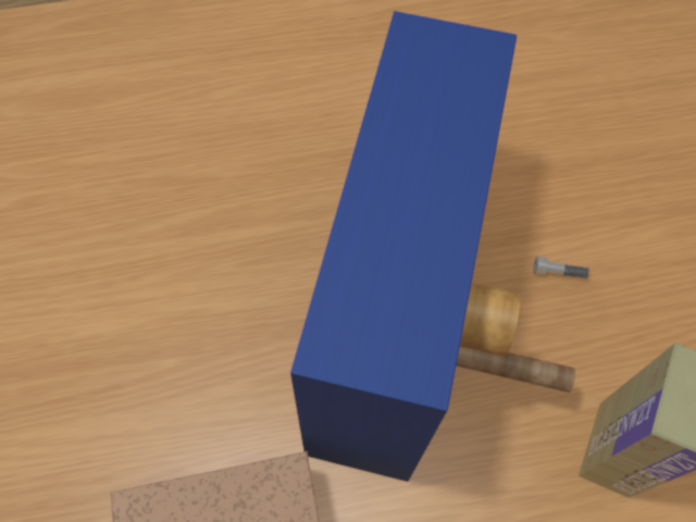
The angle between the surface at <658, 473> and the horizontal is 90°.
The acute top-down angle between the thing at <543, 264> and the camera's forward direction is 82°.
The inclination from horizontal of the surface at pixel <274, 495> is 0°.
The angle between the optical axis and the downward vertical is 26°.
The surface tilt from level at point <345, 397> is 90°.
